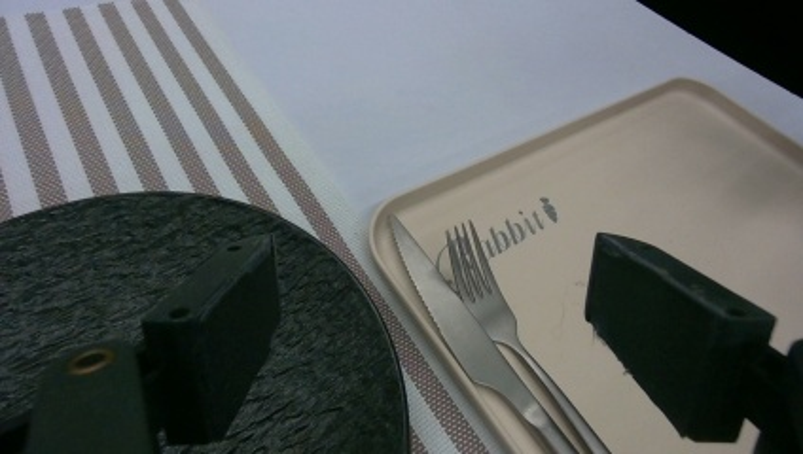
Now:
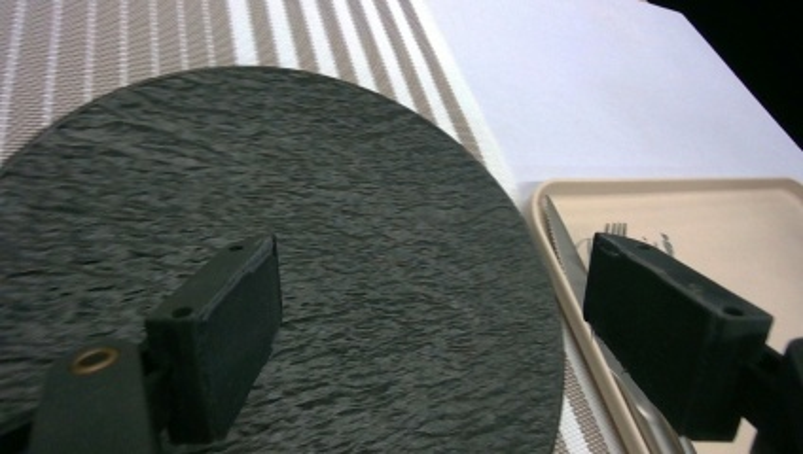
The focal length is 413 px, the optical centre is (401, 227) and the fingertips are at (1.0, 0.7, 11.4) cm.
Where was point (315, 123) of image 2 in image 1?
[95, 253]
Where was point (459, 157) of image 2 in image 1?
[266, 224]
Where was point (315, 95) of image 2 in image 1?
[86, 223]
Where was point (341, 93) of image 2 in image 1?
[119, 207]
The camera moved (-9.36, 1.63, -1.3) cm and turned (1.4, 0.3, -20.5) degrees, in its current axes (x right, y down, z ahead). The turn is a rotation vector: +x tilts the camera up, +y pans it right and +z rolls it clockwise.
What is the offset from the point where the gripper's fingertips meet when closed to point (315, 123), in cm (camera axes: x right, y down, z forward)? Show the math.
Match in image 1: (95, 253)
Lens distortion: small
Corrected for the turn = (95, 253) rotated by (-1.4, -0.3, 20.5) degrees = (101, 153)
Shift in x = 101 − 315 = -214 px
Pixels from centre = 101 − 401 = -300 px
Depth = (focal length × move right − pixels from centre × move ahead) / shift = (413 × (-9.36) − (-300) × (-1.3)) / (-214) = (-3865.68 − 390) / (-214) = -4255.68 / (-214) = 19.9 cm
Right of the camera = (x − centre x) × depth / focal length = (315 − 401) × 19.9 / 413 = -4.1 cm
Down from the camera = (y − centre y) × depth / focal length = (123 − 227) × 19.9 / 413 = -5.0 cm
Offset = (right, down, depth) − fingertips = (-4.1, -5.0, 19.9) − (1.0, 0.7, 11.4) = (-5.1, -5.7, 8.5) cm
Between the fingers? no
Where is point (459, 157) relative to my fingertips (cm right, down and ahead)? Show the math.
Match in image 1: (266, 224)
Lens distortion: small
Corrected for the turn = (266, 224) rotated by (-1.4, -0.3, 20.5) degrees = (272, 186)
Shift in x = 272 − 459 = -187 px
Pixels from centre = 272 − 401 = -129 px
Depth = (focal length × move right − pixels from centre × move ahead) / shift = (413 × (-9.36) − (-129) × (-1.3)) / (-187) = (-3865.68 − 167.7) / (-187) = -4033.38 / (-187) = 21.6 cm
Right of the camera = (x − centre x) × depth / focal length = (459 − 401) × 21.6 / 413 = 3.0 cm
Down from the camera = (y − centre y) × depth / focal length = (157 − 227) × 21.6 / 413 = -3.7 cm
Offset = (right, down, depth) − fingertips = (3.0, -3.7, 21.6) − (1.0, 0.7, 11.4) = (2.0, -4.4, 10.2) cm
Between the fingers? no
